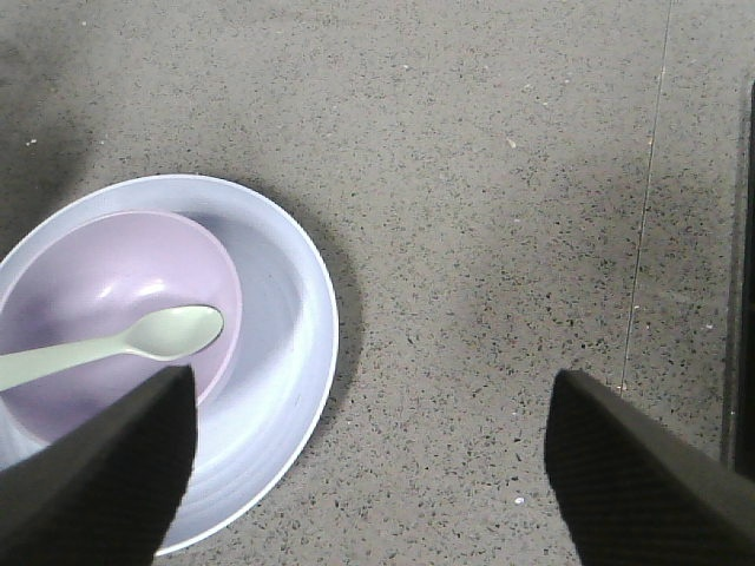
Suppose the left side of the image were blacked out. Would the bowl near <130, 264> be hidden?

yes

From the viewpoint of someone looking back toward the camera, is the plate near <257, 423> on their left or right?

right

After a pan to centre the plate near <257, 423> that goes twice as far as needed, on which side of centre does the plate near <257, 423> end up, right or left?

right

